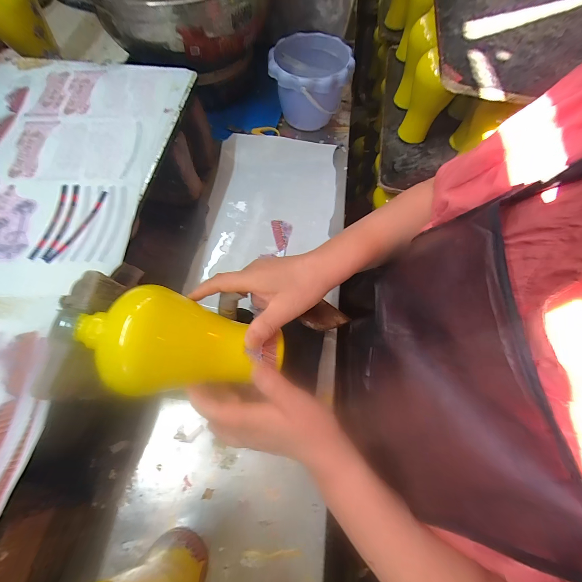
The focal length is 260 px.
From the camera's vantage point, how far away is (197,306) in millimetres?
277

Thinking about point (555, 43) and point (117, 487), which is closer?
point (117, 487)

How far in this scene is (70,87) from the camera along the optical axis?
409 millimetres

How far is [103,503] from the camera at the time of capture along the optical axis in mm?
316

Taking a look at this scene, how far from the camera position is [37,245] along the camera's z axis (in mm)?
304

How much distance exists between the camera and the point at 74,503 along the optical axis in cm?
31.2

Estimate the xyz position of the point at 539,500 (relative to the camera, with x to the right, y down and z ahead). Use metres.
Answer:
(0.150, 0.126, 0.161)

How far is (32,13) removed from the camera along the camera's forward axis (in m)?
0.437

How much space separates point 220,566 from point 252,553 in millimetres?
37

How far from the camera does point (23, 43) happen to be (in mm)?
452

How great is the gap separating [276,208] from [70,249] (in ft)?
1.019

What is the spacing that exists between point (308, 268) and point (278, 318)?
5.9 cm

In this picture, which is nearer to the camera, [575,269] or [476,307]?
[575,269]

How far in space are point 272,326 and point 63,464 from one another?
0.322 m

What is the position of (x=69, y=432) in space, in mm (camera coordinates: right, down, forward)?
(-278, 177, 330)

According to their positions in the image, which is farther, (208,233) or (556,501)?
(208,233)

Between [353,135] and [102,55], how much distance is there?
2.802ft

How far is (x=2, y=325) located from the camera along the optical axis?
27.0cm

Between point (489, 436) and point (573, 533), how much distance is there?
0.174 feet

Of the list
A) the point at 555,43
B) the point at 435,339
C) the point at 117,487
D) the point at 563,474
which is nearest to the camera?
the point at 563,474

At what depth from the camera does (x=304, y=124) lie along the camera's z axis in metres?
0.559

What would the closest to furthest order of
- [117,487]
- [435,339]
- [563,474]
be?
1. [563,474]
2. [435,339]
3. [117,487]

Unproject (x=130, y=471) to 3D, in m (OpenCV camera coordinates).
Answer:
(-0.201, 0.226, 0.331)
